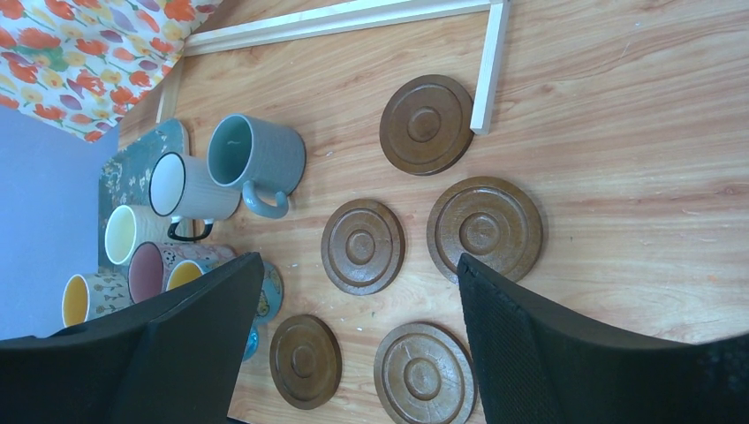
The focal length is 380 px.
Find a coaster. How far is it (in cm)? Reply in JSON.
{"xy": [425, 123], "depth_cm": 41.0}
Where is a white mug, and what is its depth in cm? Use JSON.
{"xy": [185, 196], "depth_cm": 49.2}
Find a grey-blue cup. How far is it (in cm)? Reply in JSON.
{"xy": [256, 147], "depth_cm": 44.4}
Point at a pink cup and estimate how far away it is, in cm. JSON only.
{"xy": [157, 256], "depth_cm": 47.3}
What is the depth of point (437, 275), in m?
0.39
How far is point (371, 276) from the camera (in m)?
0.42
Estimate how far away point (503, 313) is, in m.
0.10
